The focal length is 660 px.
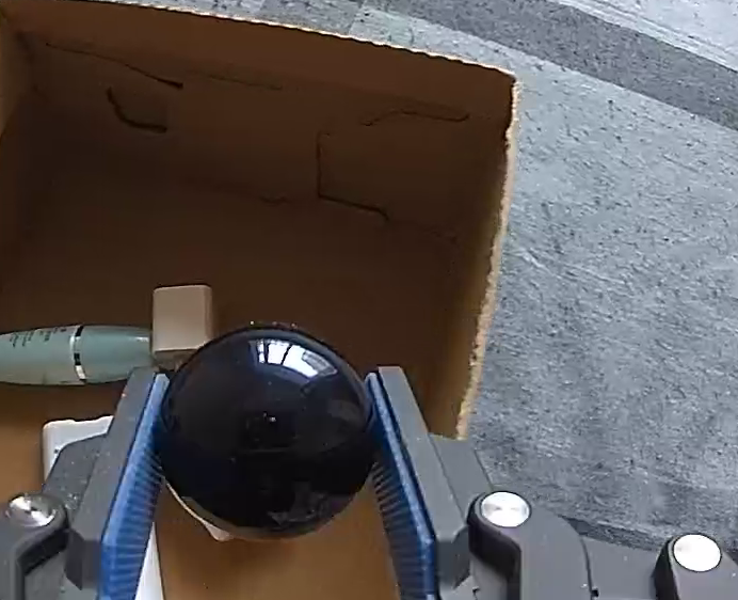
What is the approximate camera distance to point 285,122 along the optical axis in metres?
0.27

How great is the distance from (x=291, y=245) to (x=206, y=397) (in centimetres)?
21.5

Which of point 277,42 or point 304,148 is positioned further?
point 304,148

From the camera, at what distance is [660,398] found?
0.30m

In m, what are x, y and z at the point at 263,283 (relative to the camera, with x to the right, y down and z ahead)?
(-0.049, -0.007, 0.302)

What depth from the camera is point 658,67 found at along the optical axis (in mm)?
375

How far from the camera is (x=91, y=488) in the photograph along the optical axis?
79mm

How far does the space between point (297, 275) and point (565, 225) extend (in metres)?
0.14

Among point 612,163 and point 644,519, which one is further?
point 612,163

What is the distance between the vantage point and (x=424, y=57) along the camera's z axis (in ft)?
0.72

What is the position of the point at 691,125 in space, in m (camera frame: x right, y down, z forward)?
(0.203, -0.100, 0.362)

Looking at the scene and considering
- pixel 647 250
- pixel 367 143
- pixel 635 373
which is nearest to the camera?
pixel 367 143

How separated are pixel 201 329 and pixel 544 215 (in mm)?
181

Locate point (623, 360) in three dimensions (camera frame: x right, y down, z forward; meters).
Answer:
(0.125, 0.032, 0.305)

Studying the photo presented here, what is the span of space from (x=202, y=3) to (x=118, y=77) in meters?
0.13

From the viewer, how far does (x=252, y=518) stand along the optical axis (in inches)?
3.98

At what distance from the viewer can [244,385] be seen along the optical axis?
0.10 metres

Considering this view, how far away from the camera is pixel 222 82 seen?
0.25m

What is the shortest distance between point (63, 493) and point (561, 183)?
0.31 metres

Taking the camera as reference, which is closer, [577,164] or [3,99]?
[3,99]

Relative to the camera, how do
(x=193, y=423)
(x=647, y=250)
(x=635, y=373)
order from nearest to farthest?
(x=193, y=423)
(x=635, y=373)
(x=647, y=250)

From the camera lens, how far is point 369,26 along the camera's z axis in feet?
1.19
